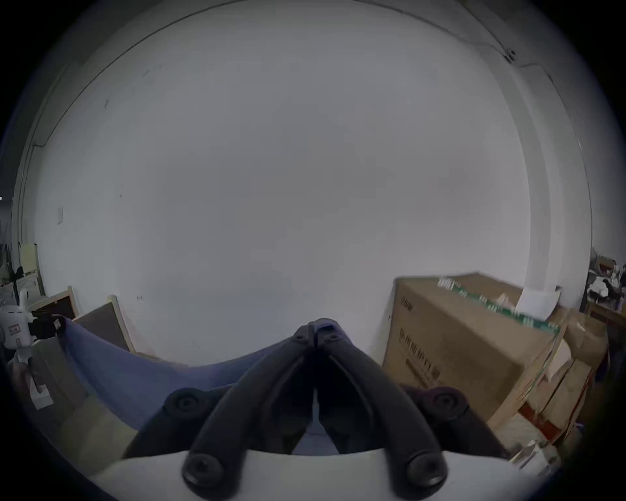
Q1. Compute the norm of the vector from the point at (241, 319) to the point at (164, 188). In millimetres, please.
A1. 661 mm

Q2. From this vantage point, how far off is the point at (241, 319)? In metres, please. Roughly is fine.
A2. 0.70 m

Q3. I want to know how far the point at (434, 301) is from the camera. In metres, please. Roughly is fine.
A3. 0.46 m

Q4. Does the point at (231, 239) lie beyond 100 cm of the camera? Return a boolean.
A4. false

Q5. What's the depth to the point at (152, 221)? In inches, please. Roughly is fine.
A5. 24 in

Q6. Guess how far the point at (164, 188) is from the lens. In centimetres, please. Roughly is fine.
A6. 60 cm

